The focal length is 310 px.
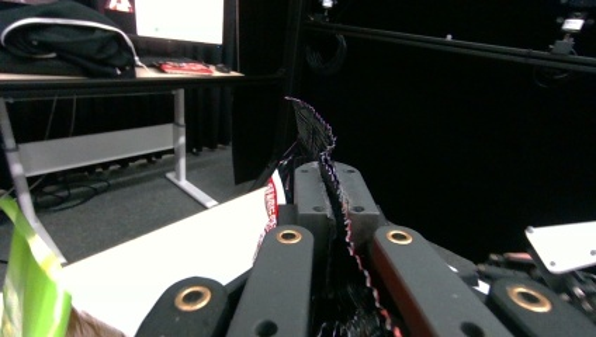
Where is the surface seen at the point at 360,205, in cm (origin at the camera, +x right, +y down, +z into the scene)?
(1.7, 1.0, 8.3)

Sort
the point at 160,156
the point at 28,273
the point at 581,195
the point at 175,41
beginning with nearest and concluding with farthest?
1. the point at 28,273
2. the point at 581,195
3. the point at 175,41
4. the point at 160,156

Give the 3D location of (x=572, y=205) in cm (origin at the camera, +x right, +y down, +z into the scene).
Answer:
(94.9, 13.0, 103.7)

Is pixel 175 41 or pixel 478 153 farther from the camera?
pixel 175 41

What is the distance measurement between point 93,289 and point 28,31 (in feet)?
2.86

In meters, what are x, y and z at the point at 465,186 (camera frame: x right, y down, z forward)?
(0.692, 0.074, 1.236)

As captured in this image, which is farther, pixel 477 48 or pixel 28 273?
pixel 477 48

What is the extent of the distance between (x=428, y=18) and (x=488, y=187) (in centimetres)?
69.0

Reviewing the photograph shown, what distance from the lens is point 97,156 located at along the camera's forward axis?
154.3 centimetres

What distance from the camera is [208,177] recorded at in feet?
6.80

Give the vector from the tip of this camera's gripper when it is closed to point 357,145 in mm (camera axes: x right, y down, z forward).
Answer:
(292, -119, 1395)

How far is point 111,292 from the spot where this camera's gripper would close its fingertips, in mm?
397

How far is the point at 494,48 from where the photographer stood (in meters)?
0.99

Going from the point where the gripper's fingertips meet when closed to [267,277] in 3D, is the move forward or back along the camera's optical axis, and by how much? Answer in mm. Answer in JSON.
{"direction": "back", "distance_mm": 55}

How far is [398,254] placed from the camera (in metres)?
0.07

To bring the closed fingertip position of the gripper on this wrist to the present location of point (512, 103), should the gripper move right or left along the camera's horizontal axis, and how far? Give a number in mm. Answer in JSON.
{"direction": "right", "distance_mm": 748}

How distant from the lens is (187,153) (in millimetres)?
2351

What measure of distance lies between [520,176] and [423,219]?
425mm

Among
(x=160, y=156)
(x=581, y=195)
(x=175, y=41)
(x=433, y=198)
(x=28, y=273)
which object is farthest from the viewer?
(x=160, y=156)

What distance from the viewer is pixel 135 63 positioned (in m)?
1.07

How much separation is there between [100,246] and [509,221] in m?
1.72

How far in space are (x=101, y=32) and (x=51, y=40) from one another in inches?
5.36

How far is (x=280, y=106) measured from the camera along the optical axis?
5.226 feet

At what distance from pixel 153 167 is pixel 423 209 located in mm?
1704

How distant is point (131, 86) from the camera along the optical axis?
3.317 feet

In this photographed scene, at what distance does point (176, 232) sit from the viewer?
1.679 feet

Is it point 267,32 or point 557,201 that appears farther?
point 267,32
